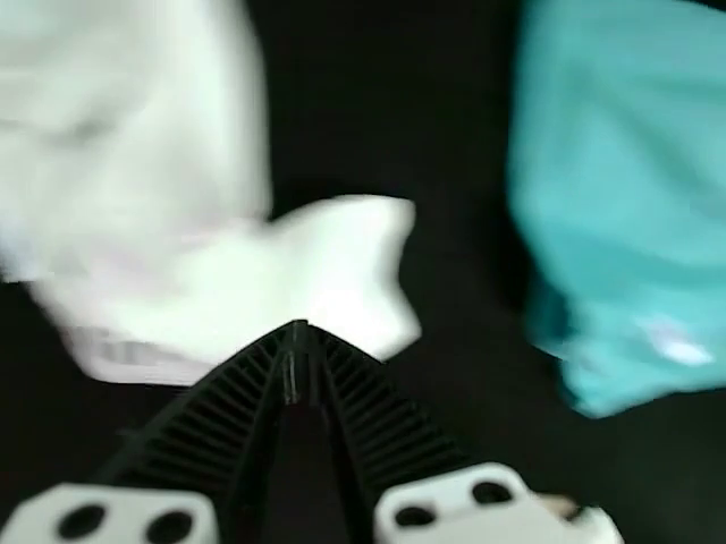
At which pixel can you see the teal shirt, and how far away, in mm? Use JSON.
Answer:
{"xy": [618, 193], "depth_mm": 180}

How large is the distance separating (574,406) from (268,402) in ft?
0.551

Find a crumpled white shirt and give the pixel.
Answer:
(171, 227)

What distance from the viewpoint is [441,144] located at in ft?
0.577

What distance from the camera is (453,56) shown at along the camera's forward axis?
0.164 meters

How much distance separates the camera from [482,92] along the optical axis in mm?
169

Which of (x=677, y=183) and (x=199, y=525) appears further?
(x=677, y=183)

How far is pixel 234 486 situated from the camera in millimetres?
81

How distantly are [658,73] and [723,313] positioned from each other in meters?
0.099

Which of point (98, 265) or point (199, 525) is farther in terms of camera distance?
point (98, 265)

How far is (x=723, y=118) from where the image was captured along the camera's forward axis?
0.166 m

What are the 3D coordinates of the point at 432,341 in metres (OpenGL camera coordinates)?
(0.033, -0.031, -0.209)

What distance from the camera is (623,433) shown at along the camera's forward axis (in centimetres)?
22.7

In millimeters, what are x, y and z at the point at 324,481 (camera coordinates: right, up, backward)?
(-11, -96, -231)

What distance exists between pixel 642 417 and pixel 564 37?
16.2 centimetres

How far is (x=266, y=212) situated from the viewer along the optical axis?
18.2cm

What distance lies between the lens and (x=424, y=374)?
0.215m

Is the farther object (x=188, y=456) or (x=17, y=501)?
(x=17, y=501)

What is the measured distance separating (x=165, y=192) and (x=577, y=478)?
216mm
